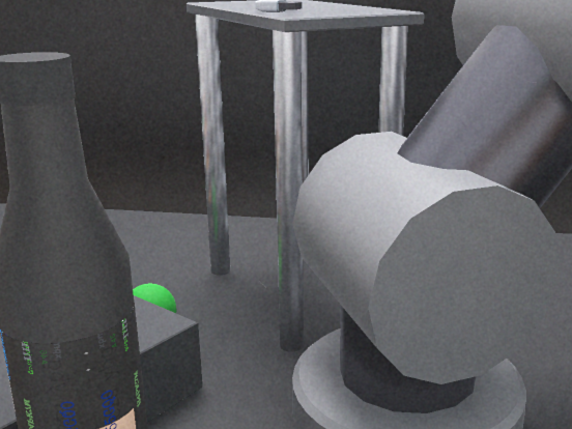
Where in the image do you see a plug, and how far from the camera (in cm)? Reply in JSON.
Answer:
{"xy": [276, 5], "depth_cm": 45.3}

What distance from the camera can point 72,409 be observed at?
0.310m

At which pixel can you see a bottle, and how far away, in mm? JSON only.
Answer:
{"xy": [62, 284], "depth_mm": 291}

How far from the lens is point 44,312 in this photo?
29.3cm

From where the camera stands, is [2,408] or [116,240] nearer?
[116,240]

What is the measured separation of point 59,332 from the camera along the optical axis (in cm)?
29.7

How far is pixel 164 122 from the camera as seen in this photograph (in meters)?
0.864

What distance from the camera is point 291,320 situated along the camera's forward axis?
493 mm

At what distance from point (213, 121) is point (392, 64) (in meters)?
0.175

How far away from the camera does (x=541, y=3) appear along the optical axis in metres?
0.332

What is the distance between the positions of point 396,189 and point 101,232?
14.0 centimetres

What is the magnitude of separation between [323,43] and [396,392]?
512 mm

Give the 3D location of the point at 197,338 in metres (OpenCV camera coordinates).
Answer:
(-0.057, 0.080, 0.448)

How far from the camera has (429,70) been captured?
779mm

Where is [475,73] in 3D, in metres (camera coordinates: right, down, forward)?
(0.098, -0.074, 0.355)

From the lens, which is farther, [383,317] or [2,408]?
[2,408]

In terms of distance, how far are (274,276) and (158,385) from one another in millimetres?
211

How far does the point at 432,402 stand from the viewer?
37.3cm
